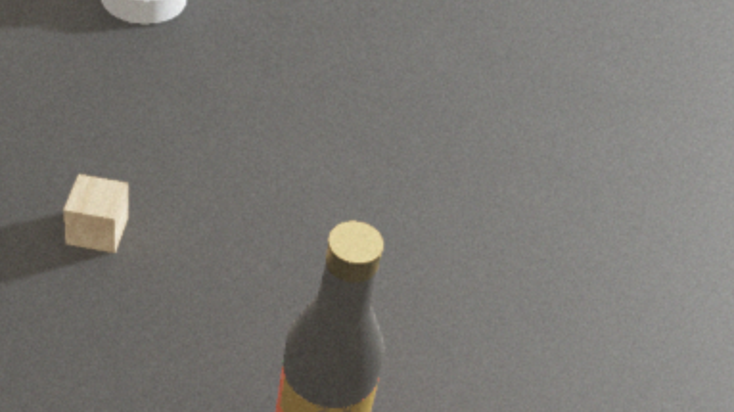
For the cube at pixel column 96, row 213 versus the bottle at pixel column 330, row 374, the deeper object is the cube.
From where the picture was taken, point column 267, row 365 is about 34.6 inches away.
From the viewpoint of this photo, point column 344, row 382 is 27.8 inches away.
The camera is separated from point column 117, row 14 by 44.0 inches.
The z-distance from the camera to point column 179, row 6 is 44.6 inches.
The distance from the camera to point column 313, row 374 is 27.8 inches.
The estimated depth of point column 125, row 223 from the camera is 37.5 inches.
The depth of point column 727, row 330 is 37.9 inches.
